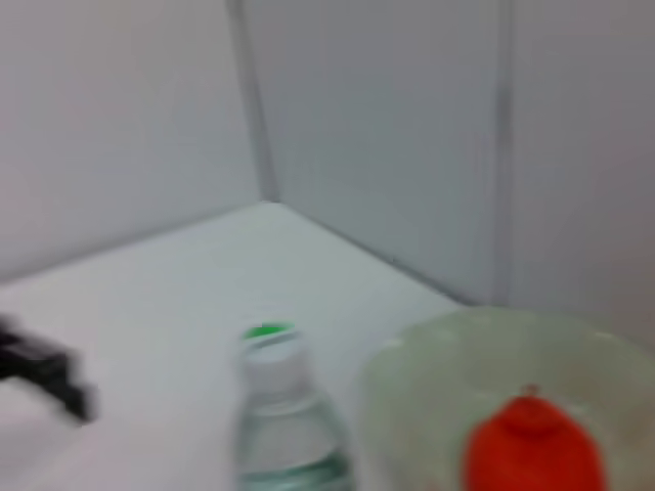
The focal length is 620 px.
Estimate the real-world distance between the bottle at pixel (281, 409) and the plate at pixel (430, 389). ~22.3 cm.
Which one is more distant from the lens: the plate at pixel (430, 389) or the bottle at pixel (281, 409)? The plate.
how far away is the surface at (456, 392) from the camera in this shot ~47.6 cm.
